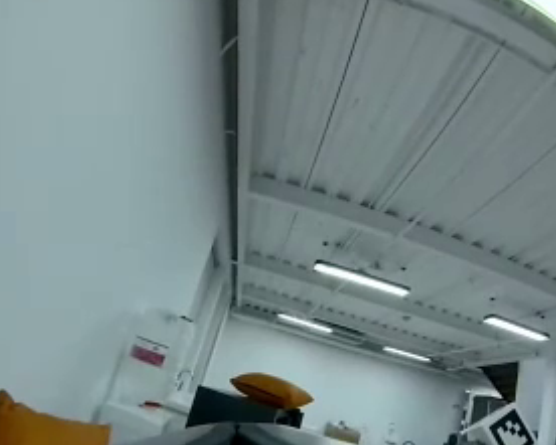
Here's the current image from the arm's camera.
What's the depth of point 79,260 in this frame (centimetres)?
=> 71.7 cm
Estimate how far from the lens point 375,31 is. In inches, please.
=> 54.6 in
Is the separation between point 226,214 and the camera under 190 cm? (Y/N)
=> N
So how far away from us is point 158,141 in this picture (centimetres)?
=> 107.6 cm
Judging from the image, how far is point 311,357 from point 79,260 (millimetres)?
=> 4378 mm
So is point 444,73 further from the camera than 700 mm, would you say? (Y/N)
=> Y
